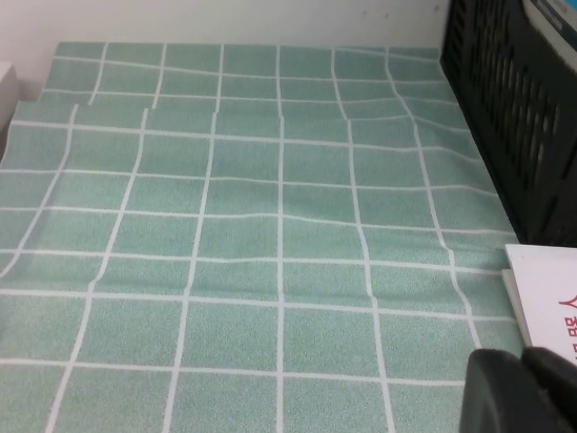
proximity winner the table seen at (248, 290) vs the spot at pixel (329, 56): The table seen at (248, 290)
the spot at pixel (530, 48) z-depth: 0.39 meters
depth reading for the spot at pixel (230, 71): 0.55 meters
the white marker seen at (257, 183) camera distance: No white marker in this image
